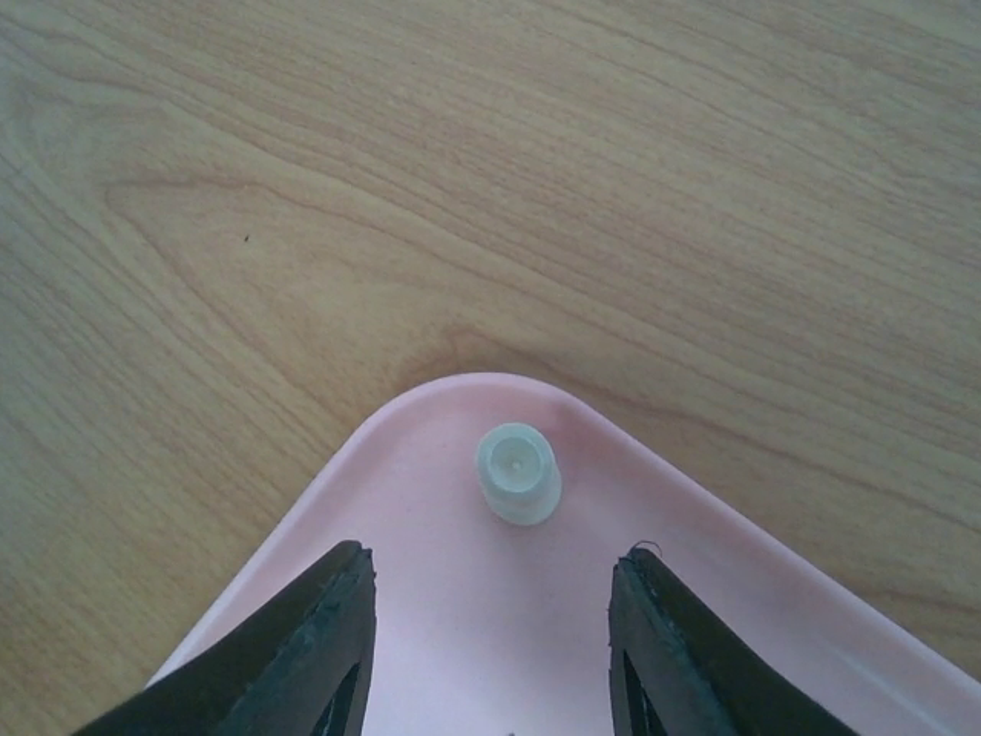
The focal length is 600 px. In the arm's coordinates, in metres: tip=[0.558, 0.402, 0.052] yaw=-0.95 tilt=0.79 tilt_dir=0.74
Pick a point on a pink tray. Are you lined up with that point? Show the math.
Pink tray: at (492, 644)
Where the gripper would land if it went straight down: (516, 579)
Error right in the picture ≈ -0.005 m
Error up in the picture ≈ -0.012 m
Picture right, in the arm's axes = (cos(yaw), sin(yaw)) = (cos(-0.95), sin(-0.95)) = (0.582, -0.813)
Picture up, in the arm's axes = (-sin(yaw), cos(yaw)) = (0.813, 0.582)
Move = error right × picture right + error up × picture up = -0.005 × (0.582, -0.813) + (-0.012) × (0.813, 0.582) = (-0.013, -0.003) m
Goal = tip + move = (0.558, 0.402) + (-0.013, -0.003) = (0.545, 0.399) m
Distance to move = √((-0.013)² + (-0.003)²) = 0.013 m
Lined up (within 0.02 m)? 0.013 < 0.02, so yes
